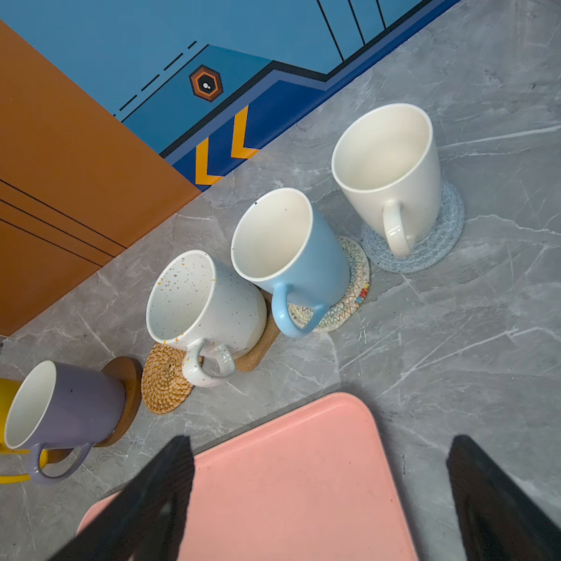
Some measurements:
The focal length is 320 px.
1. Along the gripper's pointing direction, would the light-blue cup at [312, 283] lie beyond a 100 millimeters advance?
yes
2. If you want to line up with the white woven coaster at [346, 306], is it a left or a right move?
right
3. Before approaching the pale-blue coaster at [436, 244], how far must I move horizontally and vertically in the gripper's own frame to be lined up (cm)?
right by 11.1 centimeters, down by 2.7 centimeters
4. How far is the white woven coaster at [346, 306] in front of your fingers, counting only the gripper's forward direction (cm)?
21.2 centimeters
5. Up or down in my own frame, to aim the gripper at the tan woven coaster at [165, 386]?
down
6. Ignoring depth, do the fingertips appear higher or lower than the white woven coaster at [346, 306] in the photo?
lower
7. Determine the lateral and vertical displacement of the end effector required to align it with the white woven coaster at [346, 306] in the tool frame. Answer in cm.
right by 2.5 centimeters, down by 8.8 centimeters
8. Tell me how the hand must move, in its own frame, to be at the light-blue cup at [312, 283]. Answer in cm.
left by 0.8 centimeters, down by 4.1 centimeters, forward by 17.3 centimeters
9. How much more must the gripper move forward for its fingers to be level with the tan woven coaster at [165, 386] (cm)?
23.7 centimeters
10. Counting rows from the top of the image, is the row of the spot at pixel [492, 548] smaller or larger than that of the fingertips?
larger
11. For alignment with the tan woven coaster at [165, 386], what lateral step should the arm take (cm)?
left by 19.9 centimeters
